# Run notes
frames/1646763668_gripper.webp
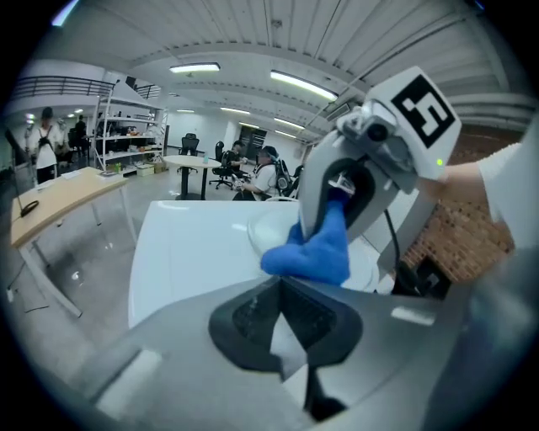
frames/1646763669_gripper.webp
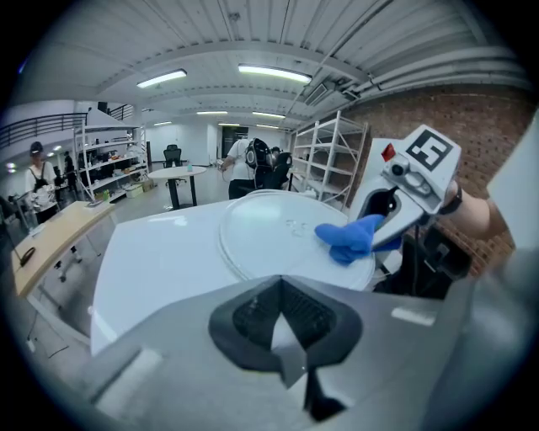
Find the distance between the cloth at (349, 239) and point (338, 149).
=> Somewhere around 2.46 metres.
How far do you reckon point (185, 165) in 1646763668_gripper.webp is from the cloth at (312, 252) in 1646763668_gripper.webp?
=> That's roughly 1.98 metres.
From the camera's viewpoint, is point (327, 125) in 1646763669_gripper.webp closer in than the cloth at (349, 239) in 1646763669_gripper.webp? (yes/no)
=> no
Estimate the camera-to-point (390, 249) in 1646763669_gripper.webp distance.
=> Depth: 0.14 metres.
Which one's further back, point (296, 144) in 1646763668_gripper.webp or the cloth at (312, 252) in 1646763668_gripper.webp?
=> The more distant is point (296, 144) in 1646763668_gripper.webp.
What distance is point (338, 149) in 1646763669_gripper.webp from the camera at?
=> Somewhere near 2.00 metres.
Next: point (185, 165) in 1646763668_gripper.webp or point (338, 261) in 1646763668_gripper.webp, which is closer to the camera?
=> Point (338, 261) in 1646763668_gripper.webp sits closer.
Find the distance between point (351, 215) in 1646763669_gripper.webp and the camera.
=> About 0.17 metres from the camera.
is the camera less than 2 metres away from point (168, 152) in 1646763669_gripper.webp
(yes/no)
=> no
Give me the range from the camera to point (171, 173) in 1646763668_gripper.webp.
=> About 2.91 metres.
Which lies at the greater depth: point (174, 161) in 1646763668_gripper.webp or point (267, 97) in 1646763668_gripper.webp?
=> It would be point (267, 97) in 1646763668_gripper.webp.
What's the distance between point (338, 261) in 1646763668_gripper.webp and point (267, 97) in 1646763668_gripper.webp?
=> 4.06 metres
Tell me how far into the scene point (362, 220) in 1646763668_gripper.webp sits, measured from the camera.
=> Roughly 0.12 metres from the viewpoint.
